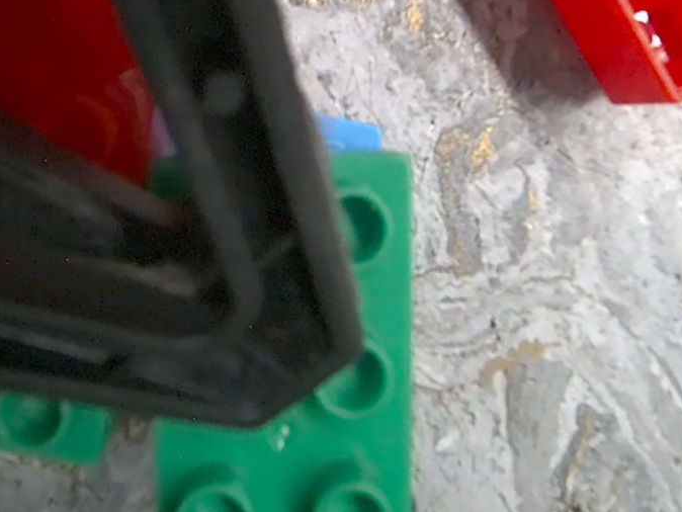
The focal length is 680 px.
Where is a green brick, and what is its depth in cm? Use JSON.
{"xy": [288, 500], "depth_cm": 8.0}
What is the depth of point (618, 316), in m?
0.128
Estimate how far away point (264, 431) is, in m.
0.080
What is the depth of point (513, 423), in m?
0.129
